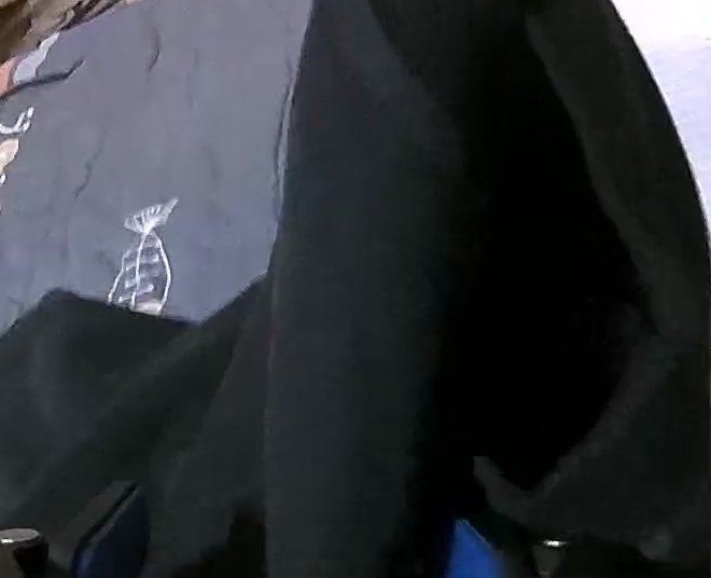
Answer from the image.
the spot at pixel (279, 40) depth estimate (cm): 64.0
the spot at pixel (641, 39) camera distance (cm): 47.2
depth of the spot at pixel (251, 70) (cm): 63.2
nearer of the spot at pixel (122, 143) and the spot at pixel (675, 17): spot at pixel (675, 17)
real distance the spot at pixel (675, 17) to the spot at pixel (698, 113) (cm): 9.1
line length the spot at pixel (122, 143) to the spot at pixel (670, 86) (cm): 46.1
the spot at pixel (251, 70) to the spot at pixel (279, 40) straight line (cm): 3.6
